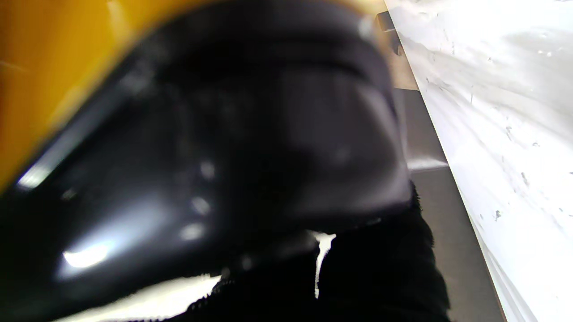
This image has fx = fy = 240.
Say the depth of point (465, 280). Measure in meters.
0.384 meters
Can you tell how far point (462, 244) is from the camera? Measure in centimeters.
40.9 centimeters
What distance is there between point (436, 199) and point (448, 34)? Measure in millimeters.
278 millimeters
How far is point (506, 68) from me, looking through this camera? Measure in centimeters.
23.1 centimeters
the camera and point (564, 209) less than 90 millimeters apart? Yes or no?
no
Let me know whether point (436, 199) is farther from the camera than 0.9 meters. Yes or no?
no
